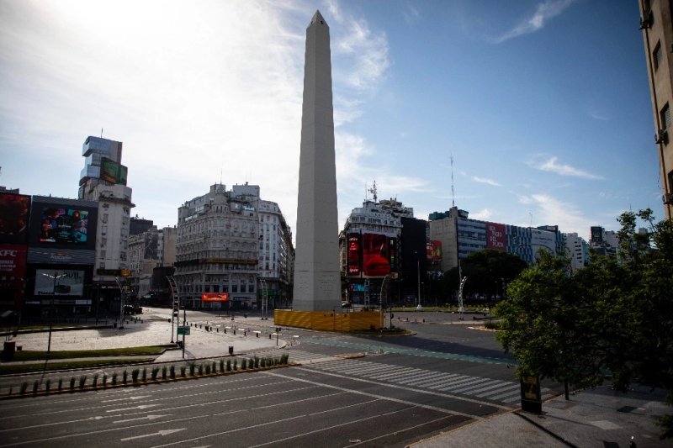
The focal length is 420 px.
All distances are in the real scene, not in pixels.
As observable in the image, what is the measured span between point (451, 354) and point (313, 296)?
2443 centimetres

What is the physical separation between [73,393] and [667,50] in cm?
3028

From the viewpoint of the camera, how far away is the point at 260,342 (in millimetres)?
43188

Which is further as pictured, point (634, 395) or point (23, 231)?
point (23, 231)

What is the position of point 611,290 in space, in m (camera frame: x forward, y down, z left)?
(10.73, 1.71, -7.06)

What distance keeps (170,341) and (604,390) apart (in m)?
38.7

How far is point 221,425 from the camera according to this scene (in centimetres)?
1616

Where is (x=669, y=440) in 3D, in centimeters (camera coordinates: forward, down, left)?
(1470, 761, -1171)

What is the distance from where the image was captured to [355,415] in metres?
17.5

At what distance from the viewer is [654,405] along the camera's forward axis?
19.0 m

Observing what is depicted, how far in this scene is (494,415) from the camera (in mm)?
17578

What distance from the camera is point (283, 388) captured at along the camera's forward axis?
22656 mm

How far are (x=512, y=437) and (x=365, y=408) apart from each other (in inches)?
247

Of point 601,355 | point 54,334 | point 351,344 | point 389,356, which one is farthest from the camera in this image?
point 54,334

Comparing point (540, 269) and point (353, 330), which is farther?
point (353, 330)

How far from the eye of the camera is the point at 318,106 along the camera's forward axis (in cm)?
5644

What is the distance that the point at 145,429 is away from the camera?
15680 mm

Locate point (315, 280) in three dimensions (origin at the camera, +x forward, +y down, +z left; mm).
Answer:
(55688, 7517, 2749)

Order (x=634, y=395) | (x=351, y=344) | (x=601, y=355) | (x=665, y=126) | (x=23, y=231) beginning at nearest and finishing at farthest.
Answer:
(x=601, y=355) → (x=665, y=126) → (x=634, y=395) → (x=351, y=344) → (x=23, y=231)

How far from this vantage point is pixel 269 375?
2658 centimetres

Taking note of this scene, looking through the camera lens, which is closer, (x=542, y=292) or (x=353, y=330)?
(x=542, y=292)

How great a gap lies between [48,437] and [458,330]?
48486 millimetres

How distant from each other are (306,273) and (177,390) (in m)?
34.3
